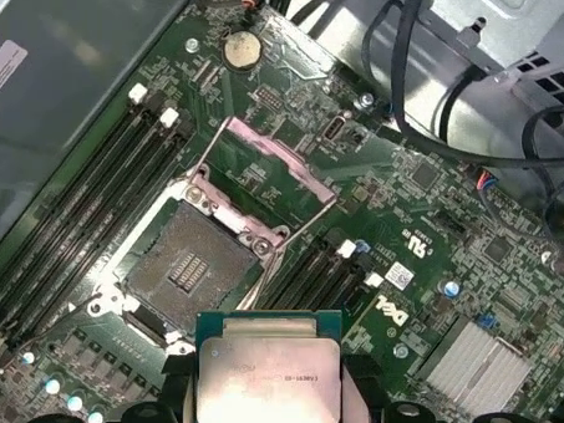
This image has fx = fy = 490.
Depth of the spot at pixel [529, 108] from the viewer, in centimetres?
around 30.7 cm
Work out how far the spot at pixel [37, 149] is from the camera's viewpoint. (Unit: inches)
around 9.0 in
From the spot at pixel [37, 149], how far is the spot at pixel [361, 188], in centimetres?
around 17.1 cm
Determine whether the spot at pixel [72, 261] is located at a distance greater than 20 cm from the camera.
yes
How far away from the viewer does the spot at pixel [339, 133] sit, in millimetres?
around 278 mm
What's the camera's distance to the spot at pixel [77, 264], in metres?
around 0.265 m
